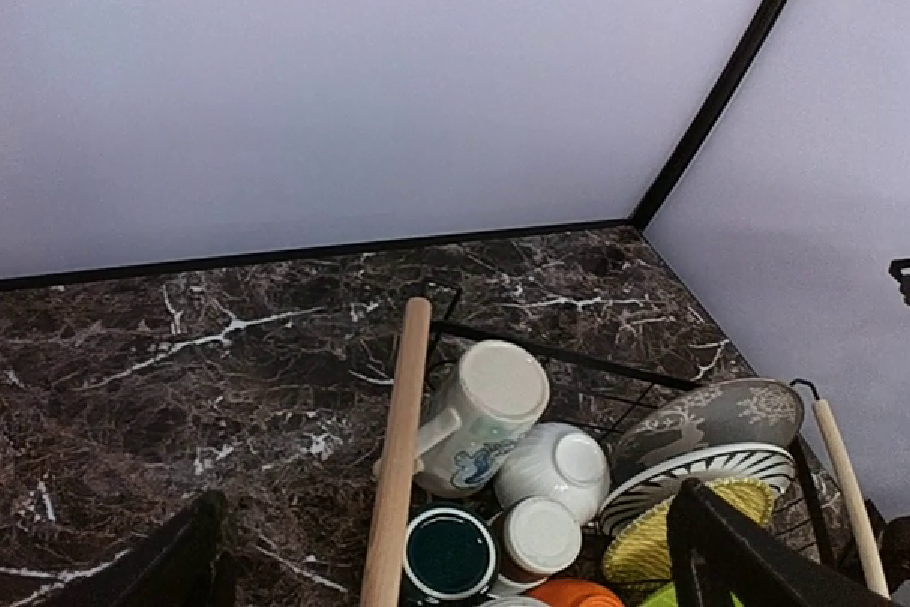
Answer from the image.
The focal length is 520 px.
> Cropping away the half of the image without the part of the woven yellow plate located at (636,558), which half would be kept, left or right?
Right.
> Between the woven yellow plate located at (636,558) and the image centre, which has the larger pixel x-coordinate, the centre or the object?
The object.
